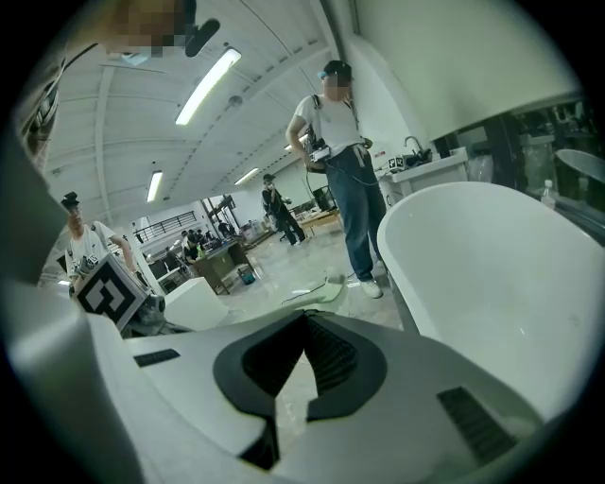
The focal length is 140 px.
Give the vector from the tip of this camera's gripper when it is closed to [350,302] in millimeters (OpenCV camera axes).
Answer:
(376, 443, 948)

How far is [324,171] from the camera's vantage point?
0.925m

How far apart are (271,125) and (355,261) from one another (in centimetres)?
365.6

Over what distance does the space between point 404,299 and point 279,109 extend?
3.684 metres

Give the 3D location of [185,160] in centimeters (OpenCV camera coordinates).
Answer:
(-262.8, -179.4, 239.1)

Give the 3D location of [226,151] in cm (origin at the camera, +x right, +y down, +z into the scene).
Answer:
(-196.8, -226.5, 303.0)

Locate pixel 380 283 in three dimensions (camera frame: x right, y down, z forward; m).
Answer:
(0.646, 0.358, 1.095)

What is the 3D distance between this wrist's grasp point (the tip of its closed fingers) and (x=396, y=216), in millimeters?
626

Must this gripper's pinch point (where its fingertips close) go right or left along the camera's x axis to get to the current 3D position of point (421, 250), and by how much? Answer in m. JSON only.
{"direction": "right", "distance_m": 0.505}

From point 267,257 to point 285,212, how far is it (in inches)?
46.32

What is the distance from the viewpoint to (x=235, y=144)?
294.0cm

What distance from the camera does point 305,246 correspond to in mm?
2894

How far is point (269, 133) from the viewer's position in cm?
317.9

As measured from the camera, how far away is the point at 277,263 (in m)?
2.701

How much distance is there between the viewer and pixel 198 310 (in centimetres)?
135.3

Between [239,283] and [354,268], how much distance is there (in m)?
2.263

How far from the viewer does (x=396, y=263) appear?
1.157ft

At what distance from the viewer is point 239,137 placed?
2751mm

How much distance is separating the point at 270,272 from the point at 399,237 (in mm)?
2167

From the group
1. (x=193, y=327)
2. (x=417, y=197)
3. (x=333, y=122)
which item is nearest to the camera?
(x=417, y=197)

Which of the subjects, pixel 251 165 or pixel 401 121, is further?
pixel 251 165

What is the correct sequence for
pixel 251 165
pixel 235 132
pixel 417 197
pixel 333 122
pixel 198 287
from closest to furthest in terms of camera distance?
pixel 417 197 < pixel 333 122 < pixel 198 287 < pixel 235 132 < pixel 251 165

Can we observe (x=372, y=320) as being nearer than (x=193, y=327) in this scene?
Yes

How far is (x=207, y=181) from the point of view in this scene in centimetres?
386.8

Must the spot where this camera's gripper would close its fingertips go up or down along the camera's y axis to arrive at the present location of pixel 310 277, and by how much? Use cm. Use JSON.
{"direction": "down", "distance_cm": 39.5}

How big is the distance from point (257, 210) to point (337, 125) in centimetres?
424.3

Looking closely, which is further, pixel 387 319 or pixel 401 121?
pixel 401 121
